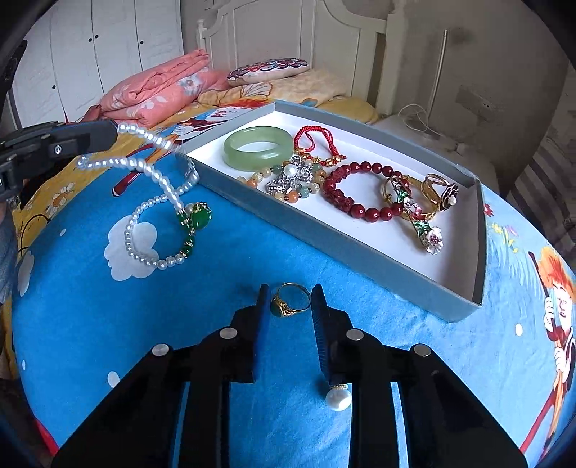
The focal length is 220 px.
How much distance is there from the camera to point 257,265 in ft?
0.491

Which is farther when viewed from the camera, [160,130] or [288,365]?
[160,130]

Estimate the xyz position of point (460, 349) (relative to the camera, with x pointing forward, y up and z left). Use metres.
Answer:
(0.105, -0.077, -0.119)

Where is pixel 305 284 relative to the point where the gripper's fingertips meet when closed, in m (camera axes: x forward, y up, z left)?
(0.012, 0.007, -0.009)

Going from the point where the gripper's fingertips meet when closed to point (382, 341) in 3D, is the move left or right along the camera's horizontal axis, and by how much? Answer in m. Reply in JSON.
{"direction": "right", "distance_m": 0.055}

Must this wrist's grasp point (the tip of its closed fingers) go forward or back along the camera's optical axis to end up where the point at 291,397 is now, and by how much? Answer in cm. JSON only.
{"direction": "back", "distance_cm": 3.2}

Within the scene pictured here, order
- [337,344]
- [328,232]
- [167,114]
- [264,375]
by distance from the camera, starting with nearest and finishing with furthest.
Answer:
[337,344] → [264,375] → [328,232] → [167,114]

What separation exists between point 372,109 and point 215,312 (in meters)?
0.949

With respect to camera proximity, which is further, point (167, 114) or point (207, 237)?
point (167, 114)

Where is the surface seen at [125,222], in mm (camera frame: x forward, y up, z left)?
(177, 15, 162)

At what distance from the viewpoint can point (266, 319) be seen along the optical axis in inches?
3.80

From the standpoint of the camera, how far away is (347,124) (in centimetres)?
24.1

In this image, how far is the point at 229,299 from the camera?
0.134 m

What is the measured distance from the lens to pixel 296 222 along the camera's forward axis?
0.481ft

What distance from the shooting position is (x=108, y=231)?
0.170 m

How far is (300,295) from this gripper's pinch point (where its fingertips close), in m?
0.009

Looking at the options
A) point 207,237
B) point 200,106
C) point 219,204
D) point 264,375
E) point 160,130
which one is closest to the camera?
point 264,375

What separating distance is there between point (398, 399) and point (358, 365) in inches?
2.75

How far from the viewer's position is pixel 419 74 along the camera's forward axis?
60.6 cm

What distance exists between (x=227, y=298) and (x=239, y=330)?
5.9 cm

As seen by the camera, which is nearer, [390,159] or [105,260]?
[105,260]

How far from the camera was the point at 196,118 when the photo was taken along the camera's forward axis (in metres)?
0.327

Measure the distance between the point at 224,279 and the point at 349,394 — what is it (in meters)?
0.105

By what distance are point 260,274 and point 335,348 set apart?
0.083 meters

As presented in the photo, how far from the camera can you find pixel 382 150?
0.233 meters

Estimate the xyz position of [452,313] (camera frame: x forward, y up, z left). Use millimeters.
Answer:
(108, -48, -104)

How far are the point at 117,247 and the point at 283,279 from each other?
154mm
